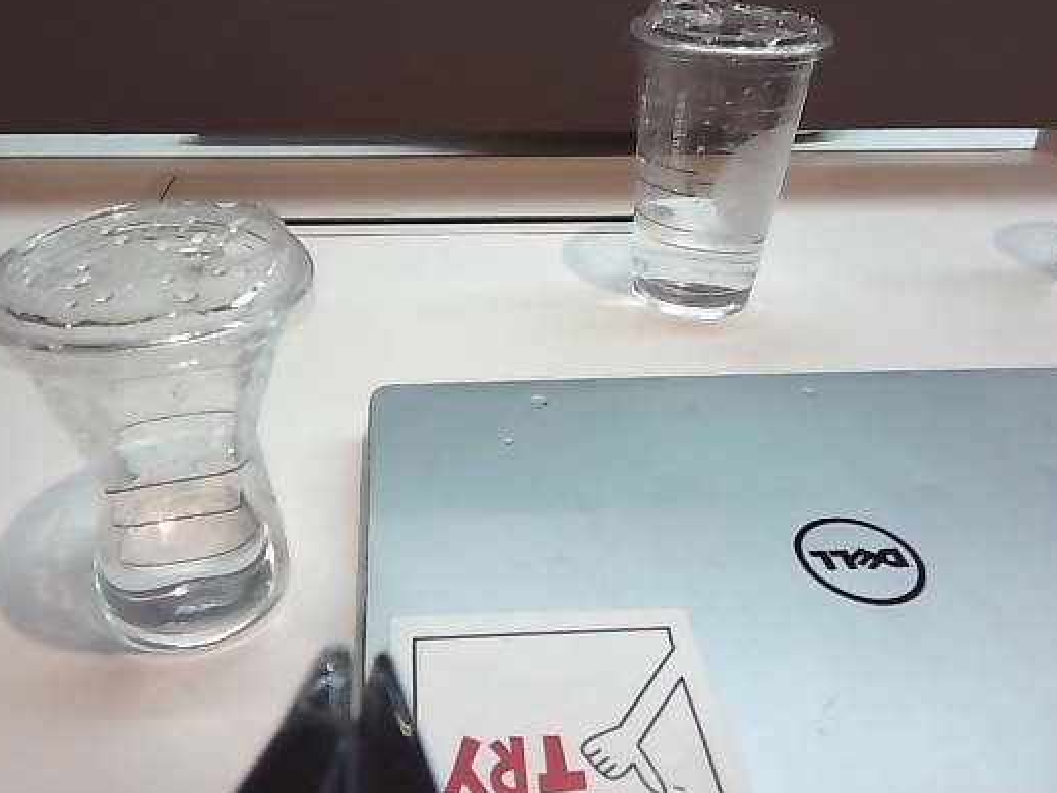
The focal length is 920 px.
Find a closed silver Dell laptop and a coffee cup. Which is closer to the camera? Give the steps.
Closed silver Dell laptop: pixel (738, 537), depth ~ 31.5 cm
Coffee cup: pixel (157, 434), depth ~ 25.0 cm
Depths: 25.0 < 31.5
Closer: coffee cup
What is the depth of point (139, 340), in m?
0.231
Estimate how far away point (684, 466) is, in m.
0.349
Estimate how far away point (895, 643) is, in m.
0.276
